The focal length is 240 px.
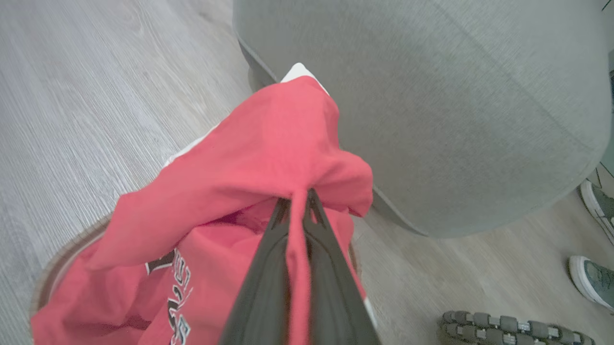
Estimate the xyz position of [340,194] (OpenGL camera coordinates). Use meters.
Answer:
(0.017, -0.015, -0.115)

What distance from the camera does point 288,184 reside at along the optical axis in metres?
0.090

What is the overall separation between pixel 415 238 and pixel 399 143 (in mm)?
298

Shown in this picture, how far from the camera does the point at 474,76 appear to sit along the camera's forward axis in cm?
22.4

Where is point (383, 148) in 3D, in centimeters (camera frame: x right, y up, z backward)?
(10.5, 2.1, -31.9)

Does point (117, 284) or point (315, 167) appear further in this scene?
point (117, 284)

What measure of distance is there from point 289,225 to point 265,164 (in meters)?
0.030

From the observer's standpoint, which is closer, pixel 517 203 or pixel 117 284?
pixel 117 284

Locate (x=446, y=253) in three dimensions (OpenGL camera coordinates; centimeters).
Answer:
(30.9, -19.7, -50.7)

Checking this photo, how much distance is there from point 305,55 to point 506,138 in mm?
259

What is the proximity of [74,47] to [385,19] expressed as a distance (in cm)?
58.4

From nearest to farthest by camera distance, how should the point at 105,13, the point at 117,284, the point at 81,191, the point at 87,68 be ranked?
the point at 117,284 < the point at 81,191 < the point at 87,68 < the point at 105,13

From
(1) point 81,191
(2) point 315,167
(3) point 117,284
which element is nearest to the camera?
(2) point 315,167

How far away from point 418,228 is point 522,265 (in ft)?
1.457

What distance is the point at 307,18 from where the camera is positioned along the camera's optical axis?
29.8cm

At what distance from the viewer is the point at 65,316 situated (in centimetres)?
17.6

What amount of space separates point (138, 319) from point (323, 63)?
1.199 feet

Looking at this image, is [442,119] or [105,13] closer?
[442,119]

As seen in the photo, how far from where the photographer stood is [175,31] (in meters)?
0.532

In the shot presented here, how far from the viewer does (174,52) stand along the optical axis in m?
0.508

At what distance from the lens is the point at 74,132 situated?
382mm

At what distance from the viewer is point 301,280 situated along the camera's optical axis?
0.214 ft

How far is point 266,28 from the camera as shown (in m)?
0.355
